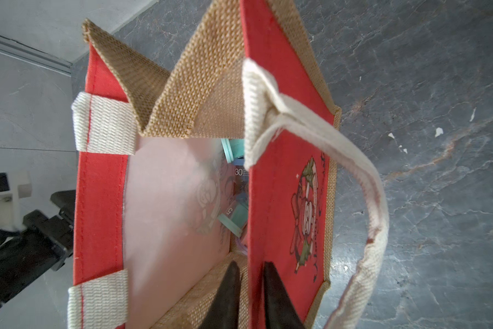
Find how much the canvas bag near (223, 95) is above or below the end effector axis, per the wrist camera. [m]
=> 0.074m up.
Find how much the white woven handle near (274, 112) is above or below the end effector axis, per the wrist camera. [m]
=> 0.074m up.
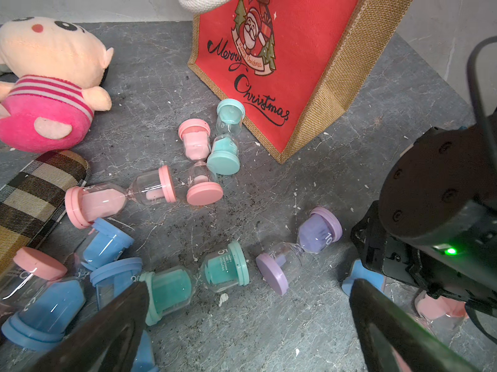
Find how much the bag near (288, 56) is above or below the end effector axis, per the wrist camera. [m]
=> 0.097m up.
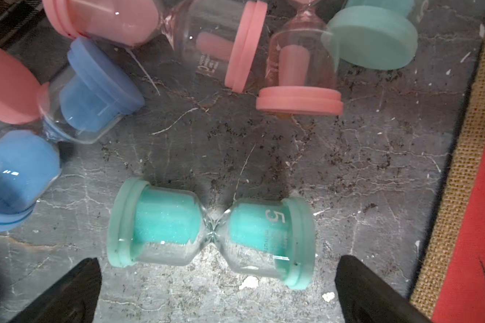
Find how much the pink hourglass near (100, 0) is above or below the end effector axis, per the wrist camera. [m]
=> 0.090m up.
